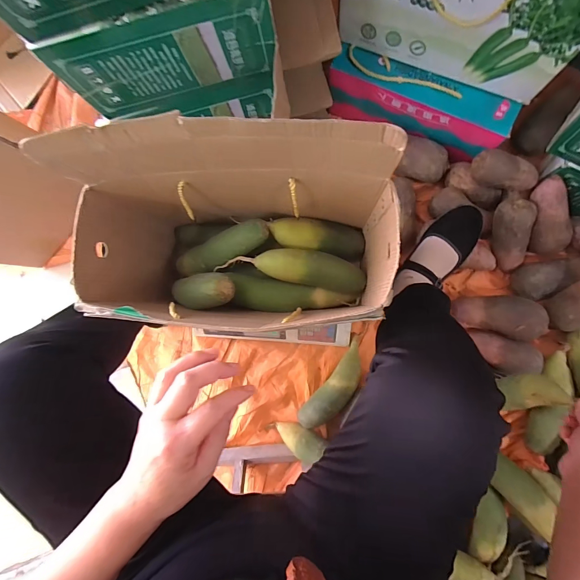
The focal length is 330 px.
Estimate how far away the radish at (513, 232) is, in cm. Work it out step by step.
Opposite edges: (520, 197), (499, 269)
Real span ~ 14.3 cm
Apparent span = sqrt((520 - 499)**2 + (269 - 197)**2) = 75 px
Distance = focal length * real span / apparent span = 330 * 14.3 / 75 = 62.9 cm
